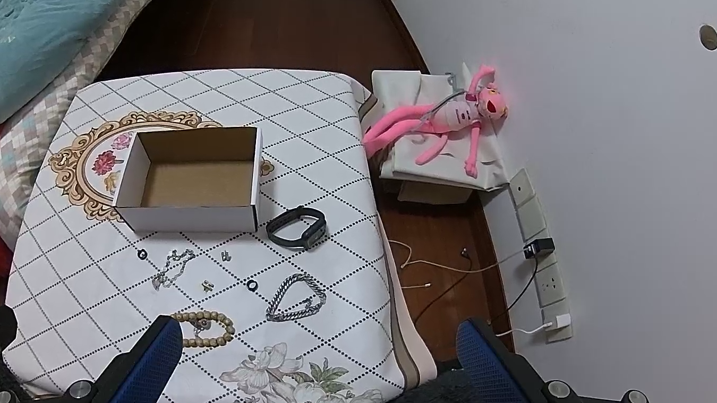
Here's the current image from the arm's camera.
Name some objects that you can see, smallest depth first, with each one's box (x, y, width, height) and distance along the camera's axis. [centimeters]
1. wooden bead bracelet: [172, 311, 63, 37]; 36.5 cm
2. silver chain bracelet: [152, 248, 43, 42]; 38.1 cm
3. silver chain bracelet: [266, 273, 61, 49]; 38.7 cm
4. black smart watch: [266, 207, 61, 43]; 40.5 cm
5. white cardboard box: [113, 127, 149, 106]; 44.9 cm
6. white charger plug: [543, 313, 28, 18]; 55.1 cm
7. black power adapter: [523, 237, 32, 22]; 61.5 cm
8. pink plush toy: [362, 65, 145, 113]; 84.1 cm

